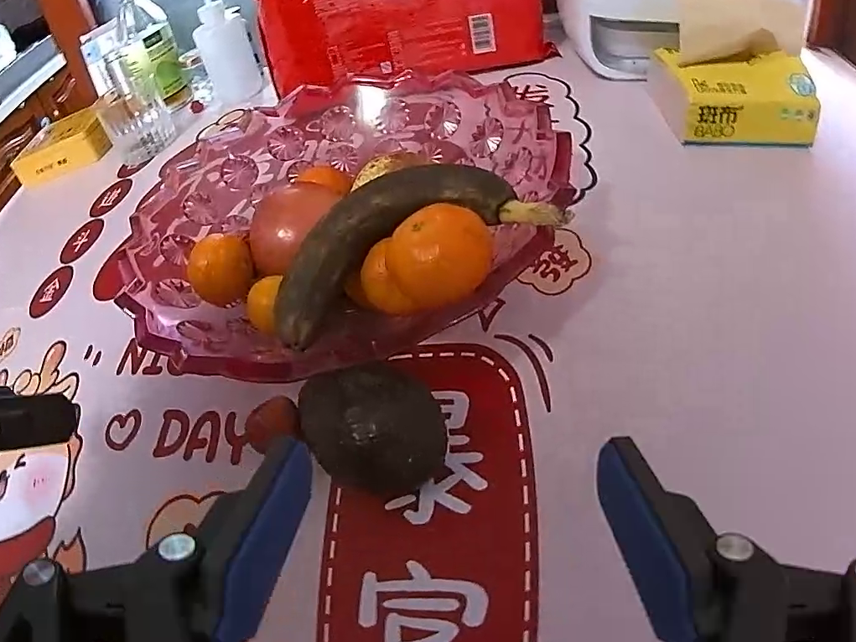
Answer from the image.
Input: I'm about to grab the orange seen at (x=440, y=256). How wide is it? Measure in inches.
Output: 1.7 inches
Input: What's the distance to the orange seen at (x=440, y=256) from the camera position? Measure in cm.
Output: 20.2 centimeters
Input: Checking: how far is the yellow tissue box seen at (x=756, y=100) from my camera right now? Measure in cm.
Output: 33.0 centimeters
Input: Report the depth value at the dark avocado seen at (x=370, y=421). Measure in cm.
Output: 19.9 centimeters
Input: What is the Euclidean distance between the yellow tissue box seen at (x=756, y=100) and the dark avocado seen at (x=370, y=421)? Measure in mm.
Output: 368 millimeters
